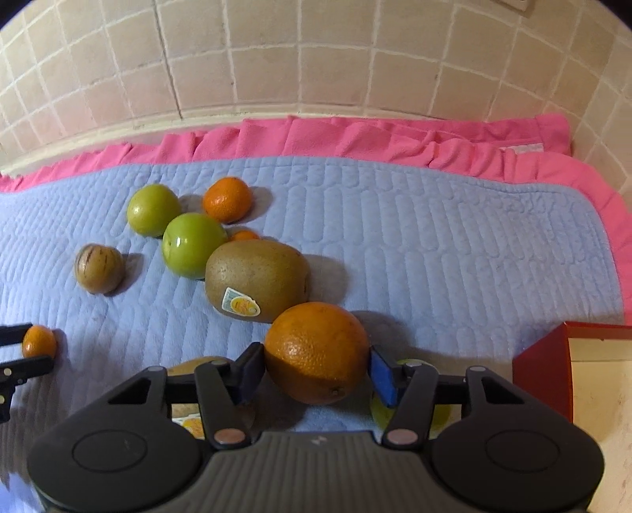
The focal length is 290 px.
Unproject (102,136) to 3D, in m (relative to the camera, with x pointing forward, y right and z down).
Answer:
(0.299, -0.308, -0.206)

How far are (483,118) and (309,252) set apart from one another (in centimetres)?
27.3

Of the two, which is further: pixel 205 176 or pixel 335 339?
pixel 205 176

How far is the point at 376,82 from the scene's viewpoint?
0.261 metres

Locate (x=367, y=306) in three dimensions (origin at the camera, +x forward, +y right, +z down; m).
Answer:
(0.202, 0.034, 0.018)

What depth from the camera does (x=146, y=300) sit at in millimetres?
198

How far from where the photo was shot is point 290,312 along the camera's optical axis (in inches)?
5.27

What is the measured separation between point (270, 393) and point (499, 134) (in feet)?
1.190

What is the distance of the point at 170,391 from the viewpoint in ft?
0.264

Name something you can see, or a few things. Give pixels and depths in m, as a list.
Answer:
- red box (541, 363): 0.143 m
- large orange (316, 349): 0.119 m
- pink frill (355, 138): 0.271 m

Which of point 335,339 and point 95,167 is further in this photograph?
point 95,167

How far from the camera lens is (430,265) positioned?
219 millimetres

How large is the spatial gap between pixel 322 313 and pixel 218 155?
0.233 meters

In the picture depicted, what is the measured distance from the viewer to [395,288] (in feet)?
0.687

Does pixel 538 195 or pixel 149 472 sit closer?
pixel 149 472

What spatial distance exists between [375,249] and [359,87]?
0.191 metres

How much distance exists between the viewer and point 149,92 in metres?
0.262

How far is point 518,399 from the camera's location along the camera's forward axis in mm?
64
